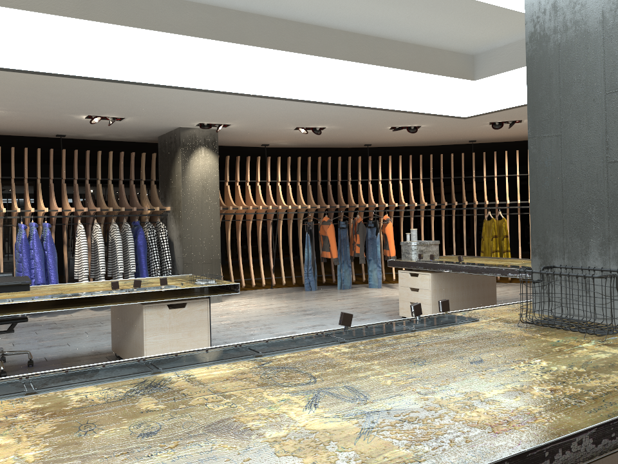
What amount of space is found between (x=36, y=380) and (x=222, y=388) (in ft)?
2.17

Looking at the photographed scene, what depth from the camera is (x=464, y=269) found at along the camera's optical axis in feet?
20.5

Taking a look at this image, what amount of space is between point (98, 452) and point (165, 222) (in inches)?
331

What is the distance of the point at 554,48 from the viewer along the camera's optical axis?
9.83 feet

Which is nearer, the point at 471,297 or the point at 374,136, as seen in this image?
the point at 471,297

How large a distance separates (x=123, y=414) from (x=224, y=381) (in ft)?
1.29

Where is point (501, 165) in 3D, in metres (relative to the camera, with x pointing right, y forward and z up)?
(6.21, 18.34, 2.15)

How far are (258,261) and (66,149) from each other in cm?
774

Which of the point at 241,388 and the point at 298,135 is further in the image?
the point at 298,135

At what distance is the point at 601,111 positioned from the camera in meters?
2.79

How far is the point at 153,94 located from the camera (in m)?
6.54

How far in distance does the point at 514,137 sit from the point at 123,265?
296 inches

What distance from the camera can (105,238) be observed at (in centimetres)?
1608

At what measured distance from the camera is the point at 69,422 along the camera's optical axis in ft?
5.20

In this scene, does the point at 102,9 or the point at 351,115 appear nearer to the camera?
the point at 102,9

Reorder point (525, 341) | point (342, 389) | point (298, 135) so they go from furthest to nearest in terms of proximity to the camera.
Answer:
point (298, 135) → point (525, 341) → point (342, 389)

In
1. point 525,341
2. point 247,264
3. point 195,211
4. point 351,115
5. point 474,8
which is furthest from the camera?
point 247,264

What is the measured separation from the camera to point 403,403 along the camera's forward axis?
1.68 metres

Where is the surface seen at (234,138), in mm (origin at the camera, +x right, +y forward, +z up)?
(-1337, 10223, 1674)

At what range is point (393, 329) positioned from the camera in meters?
2.72

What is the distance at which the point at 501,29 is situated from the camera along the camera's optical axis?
454 cm

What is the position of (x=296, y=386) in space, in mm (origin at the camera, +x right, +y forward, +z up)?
(-41, 1875, -503)

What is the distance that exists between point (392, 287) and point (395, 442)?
9403 millimetres
